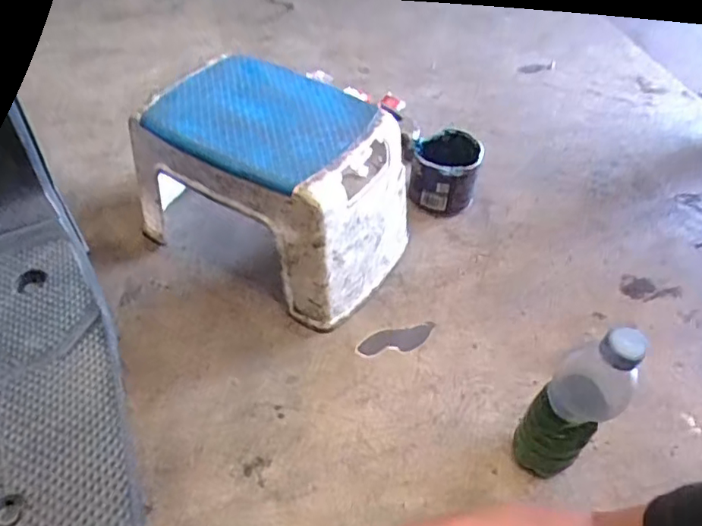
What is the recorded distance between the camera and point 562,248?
0.835m

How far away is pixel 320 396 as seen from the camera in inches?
26.88

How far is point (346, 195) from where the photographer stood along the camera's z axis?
655mm

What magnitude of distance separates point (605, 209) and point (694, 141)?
0.235 m

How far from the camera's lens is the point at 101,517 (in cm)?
27.2

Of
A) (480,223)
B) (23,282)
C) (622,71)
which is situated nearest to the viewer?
(23,282)

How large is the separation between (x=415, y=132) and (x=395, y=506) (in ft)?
2.421

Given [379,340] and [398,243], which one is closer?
[379,340]

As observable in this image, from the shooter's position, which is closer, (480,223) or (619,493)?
(619,493)

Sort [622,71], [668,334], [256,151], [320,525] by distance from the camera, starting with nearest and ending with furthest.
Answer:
[320,525], [256,151], [668,334], [622,71]

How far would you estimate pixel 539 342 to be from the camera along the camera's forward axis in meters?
0.729

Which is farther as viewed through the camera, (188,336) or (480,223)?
(480,223)

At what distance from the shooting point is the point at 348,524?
57.9 centimetres

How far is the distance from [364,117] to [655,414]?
49.2 cm

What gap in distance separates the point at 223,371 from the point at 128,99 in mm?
792

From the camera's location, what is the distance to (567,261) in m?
0.824

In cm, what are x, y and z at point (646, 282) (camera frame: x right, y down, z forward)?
(41.0, 2.7, 79.5)

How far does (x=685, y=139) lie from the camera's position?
3.105 ft

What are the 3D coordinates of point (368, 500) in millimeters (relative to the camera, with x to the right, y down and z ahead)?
(18, 248, 595)

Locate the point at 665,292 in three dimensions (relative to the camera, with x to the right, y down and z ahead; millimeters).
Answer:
(431, 41, 783)

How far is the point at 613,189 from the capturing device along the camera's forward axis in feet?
2.931

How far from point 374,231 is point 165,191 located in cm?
47.3

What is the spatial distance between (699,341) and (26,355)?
0.746 metres
